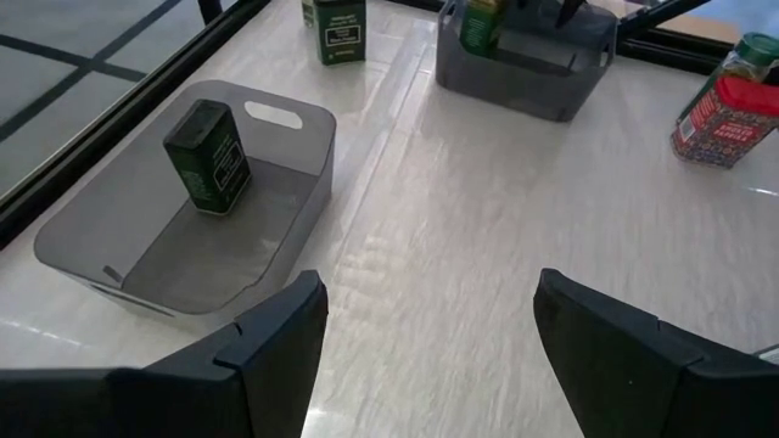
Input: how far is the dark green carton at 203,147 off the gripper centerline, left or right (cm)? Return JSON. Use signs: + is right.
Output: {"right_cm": -16.9}
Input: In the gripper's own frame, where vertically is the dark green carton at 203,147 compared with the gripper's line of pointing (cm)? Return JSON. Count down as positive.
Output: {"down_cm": -0.4}
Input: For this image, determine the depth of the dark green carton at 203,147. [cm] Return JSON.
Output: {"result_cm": 32.8}
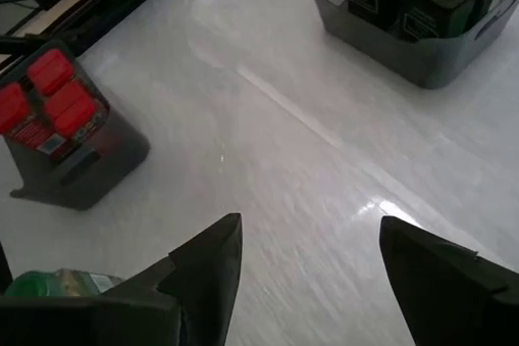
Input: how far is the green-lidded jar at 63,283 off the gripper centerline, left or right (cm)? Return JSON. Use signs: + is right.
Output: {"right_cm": -19.5}
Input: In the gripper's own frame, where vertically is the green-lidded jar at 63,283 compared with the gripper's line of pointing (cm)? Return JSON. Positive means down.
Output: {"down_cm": 13.0}
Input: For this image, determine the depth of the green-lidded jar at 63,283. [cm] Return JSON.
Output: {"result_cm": 27.5}
